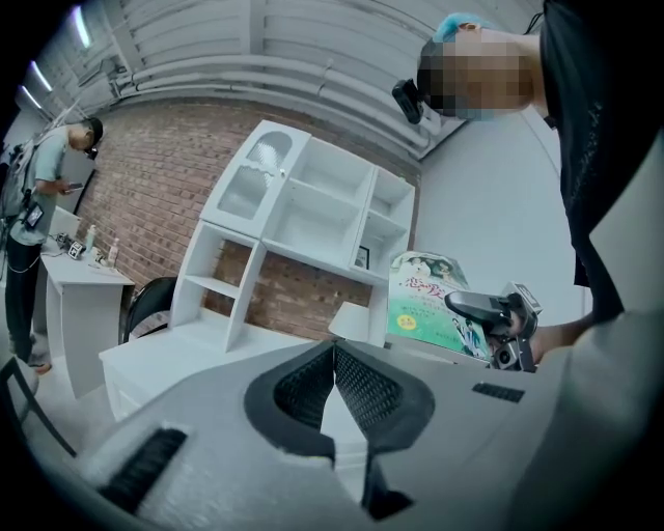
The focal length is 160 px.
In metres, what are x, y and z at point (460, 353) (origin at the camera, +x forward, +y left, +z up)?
(0.120, -0.131, -0.091)

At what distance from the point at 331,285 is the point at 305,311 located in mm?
226

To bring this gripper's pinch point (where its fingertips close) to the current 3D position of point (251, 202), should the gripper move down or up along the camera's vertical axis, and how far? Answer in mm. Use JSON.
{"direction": "up", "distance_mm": 317}

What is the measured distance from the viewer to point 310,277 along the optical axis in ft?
3.09

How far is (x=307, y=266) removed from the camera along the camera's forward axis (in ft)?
3.10

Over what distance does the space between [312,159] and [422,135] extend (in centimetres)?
97.1

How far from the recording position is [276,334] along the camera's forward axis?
0.80 metres

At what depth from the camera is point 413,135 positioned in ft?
3.16

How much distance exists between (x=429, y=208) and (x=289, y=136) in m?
1.15

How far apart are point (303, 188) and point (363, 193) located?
1.093 ft

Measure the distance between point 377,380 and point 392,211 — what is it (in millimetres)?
1111

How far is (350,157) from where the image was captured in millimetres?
779

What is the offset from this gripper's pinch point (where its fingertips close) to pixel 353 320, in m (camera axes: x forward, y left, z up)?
(0.638, -0.098, -0.229)

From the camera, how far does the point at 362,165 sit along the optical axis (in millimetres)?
812

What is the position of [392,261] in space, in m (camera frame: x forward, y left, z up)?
(0.247, -0.100, 0.004)

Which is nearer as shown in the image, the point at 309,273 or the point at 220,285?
the point at 220,285

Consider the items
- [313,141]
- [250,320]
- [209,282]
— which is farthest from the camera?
[250,320]

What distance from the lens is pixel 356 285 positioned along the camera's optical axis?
101.7cm

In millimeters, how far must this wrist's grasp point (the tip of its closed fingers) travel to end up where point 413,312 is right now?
98

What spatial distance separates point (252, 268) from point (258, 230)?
16.4 cm

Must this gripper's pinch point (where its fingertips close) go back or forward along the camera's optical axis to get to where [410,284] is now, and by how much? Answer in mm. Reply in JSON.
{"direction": "forward", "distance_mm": 87}

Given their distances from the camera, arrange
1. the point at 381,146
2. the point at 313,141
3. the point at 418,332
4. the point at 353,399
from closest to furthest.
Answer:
1. the point at 353,399
2. the point at 418,332
3. the point at 313,141
4. the point at 381,146

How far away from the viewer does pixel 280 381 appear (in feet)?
0.19

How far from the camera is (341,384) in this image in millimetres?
93

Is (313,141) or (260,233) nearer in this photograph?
(260,233)

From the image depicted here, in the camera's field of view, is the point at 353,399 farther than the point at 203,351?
No

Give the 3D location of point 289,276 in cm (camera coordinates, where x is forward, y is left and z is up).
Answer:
(91.1, 24.9, -7.1)
